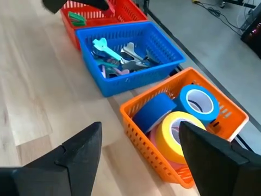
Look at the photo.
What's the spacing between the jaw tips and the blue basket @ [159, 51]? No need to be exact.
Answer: 10 in.
